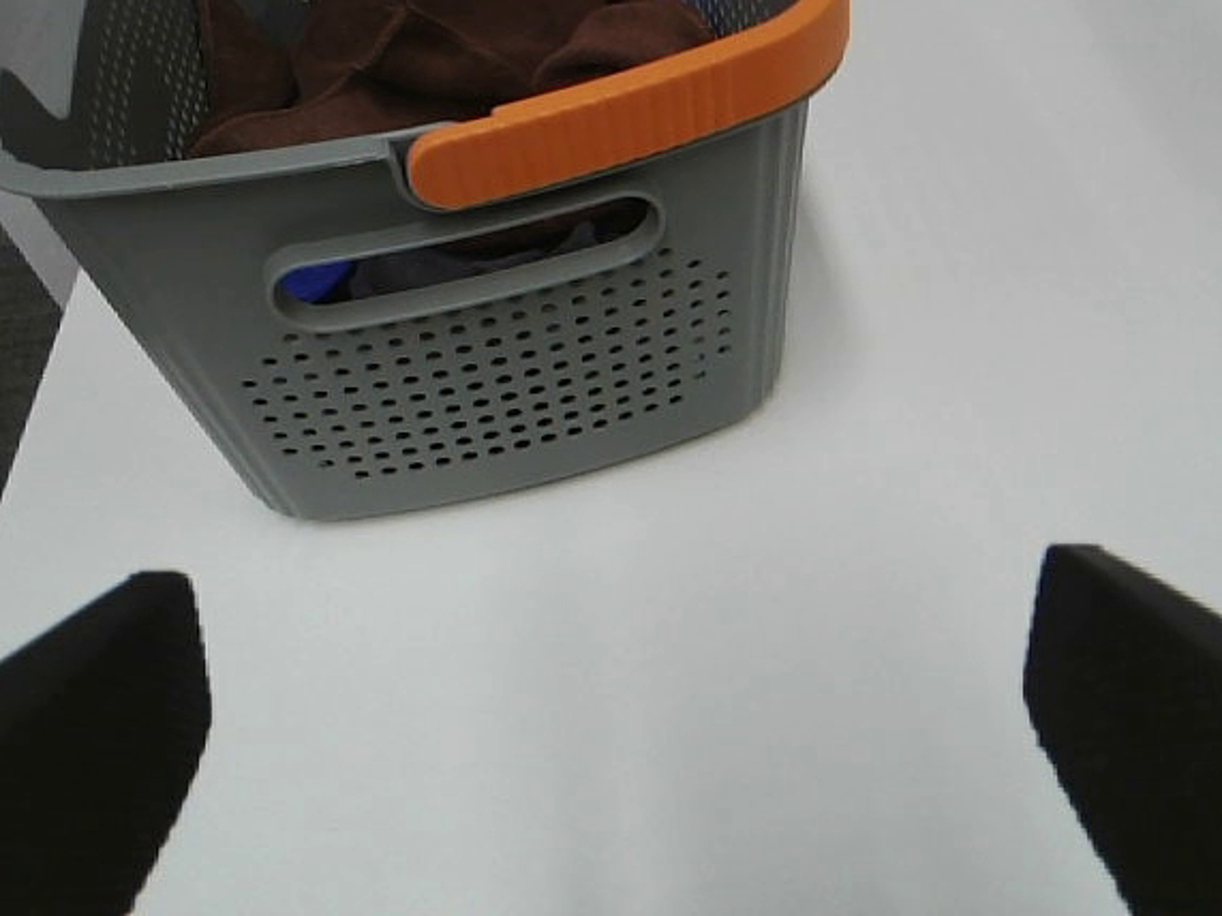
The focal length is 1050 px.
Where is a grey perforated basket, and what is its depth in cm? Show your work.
Position in the image: (604, 354)
Edges: (50, 66), (752, 408)
Size in the image = sqrt((752 - 50)**2 + (408 - 66)**2) = 781 px
Actual size ~ 29.2 cm
Depth = focal length * actual size / size in the image = 1050 * 29.2 / 781 = 39.3 cm
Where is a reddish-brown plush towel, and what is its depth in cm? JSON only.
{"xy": [463, 1], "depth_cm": 56.2}
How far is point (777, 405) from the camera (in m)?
0.45
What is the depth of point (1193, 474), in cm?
41.0
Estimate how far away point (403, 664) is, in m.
0.39
